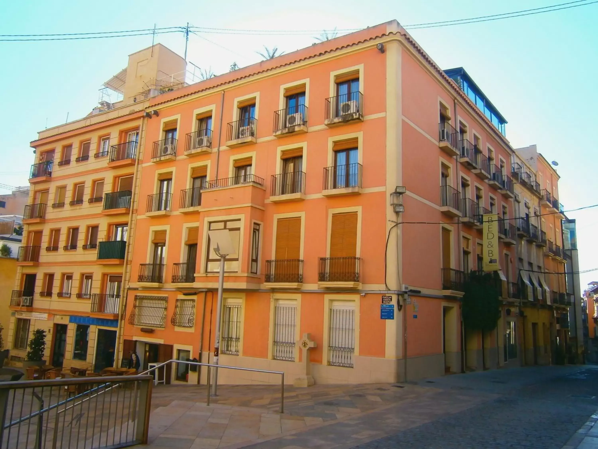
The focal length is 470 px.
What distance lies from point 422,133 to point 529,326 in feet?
56.5

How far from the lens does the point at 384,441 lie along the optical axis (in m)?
8.04

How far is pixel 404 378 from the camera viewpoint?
1564 centimetres

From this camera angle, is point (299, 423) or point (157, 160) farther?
point (157, 160)

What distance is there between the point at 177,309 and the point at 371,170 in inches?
428

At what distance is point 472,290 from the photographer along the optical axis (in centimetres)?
2033

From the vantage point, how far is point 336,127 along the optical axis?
1806 centimetres

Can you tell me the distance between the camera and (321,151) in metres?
18.3

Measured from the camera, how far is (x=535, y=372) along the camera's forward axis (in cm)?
2188

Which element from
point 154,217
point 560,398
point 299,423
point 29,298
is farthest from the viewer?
point 29,298

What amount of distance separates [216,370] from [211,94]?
47.8 feet

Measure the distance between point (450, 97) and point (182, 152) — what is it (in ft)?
42.7

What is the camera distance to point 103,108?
31.1 m

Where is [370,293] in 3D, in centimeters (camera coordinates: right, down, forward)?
(246, 236, 1620)

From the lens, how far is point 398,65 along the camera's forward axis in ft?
56.7

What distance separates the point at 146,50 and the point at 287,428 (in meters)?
26.8

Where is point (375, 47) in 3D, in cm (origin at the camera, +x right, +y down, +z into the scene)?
(287, -667, 1777)

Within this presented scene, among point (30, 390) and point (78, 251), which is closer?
point (30, 390)

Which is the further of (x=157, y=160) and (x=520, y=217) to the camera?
(x=520, y=217)

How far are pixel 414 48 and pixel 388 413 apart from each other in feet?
45.2

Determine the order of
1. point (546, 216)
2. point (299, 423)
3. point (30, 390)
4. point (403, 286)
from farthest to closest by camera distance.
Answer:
point (546, 216) > point (403, 286) > point (299, 423) > point (30, 390)

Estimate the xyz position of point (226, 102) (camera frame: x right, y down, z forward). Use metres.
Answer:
(-3.38, -5.66, 21.92)

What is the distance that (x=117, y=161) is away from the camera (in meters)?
25.4
